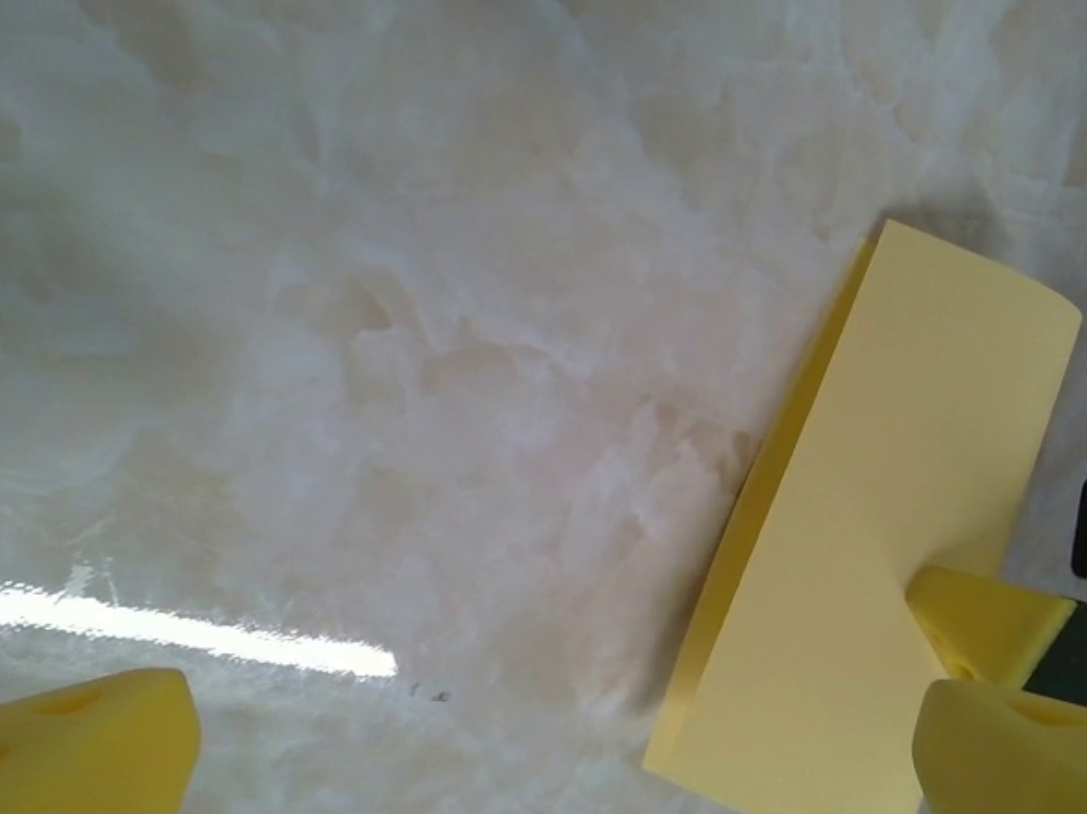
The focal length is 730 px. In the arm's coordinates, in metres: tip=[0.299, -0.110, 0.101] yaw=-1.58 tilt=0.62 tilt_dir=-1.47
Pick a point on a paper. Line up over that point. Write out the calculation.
Paper: at (897, 456)
Going straight down, the gripper lands at: (325, 474)
Error right in the picture ≈ 0.172 m
Error up in the picture ≈ -0.025 m, ignoring height (the point only appears above the landing spot because of the viewpoint)
Picture right, in the arm's axes = (cos(yaw), sin(yaw)) = (cos(-1.58), sin(-1.58)) = (-0.009, -1.000)
Picture up, in the arm's axes = (-sin(yaw), cos(yaw)) = (1.000, -0.009)
Move = error right * picture right + error up * picture up = 0.172 * (-0.009, -1.000) + (-0.025) * (1.000, -0.009) = (-0.027, -0.172) m
New position = tip + move = (0.299, -0.110) + (-0.027, -0.172) = (0.272, -0.282) m
Length of the move = sqrt((-0.027)^2 + (-0.172)^2) = 0.174 m
Lined up to begin with (within 0.02 m)? 0.174 >= 0.02, so no
